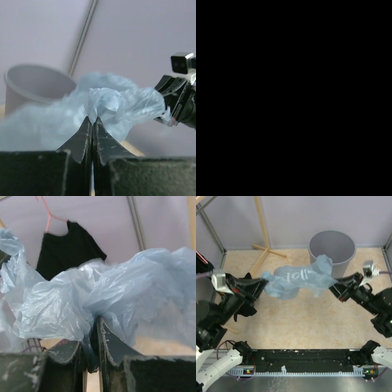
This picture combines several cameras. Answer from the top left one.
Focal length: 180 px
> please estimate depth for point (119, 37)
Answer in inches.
around 35.2 inches
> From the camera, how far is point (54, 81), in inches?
around 27.0 inches
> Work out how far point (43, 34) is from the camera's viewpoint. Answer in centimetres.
around 81.9 centimetres
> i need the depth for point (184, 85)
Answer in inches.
around 13.7 inches
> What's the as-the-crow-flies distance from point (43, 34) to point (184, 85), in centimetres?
around 69.1 centimetres
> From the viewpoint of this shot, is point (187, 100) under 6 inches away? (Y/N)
N
